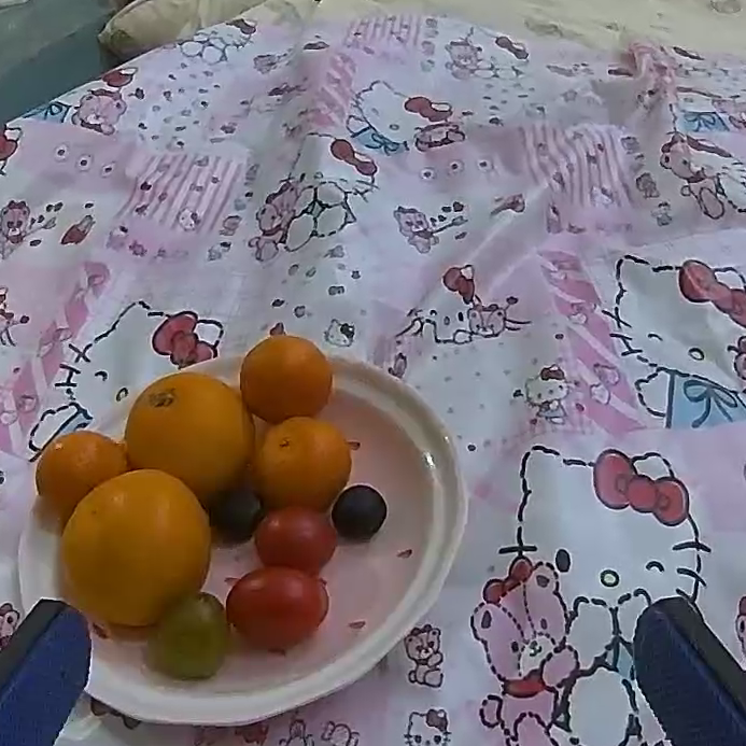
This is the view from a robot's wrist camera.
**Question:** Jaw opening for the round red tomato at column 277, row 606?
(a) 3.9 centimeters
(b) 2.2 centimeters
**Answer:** a

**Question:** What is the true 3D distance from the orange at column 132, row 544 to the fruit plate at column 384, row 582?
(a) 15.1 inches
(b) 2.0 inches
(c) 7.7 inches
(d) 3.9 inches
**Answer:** d

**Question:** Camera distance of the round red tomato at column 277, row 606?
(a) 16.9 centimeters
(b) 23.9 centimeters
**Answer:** b

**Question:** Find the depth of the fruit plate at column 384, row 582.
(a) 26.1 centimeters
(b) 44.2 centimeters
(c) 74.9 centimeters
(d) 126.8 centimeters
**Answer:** a

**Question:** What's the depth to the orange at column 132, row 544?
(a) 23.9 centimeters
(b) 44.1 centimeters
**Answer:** a

